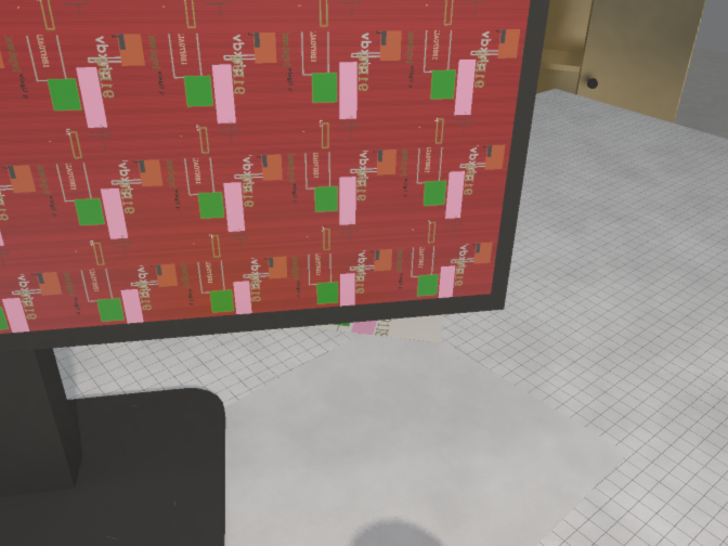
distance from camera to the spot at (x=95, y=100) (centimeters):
27.3
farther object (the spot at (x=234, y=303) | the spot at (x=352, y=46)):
spot at (x=234, y=303)
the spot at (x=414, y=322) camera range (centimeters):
55.0
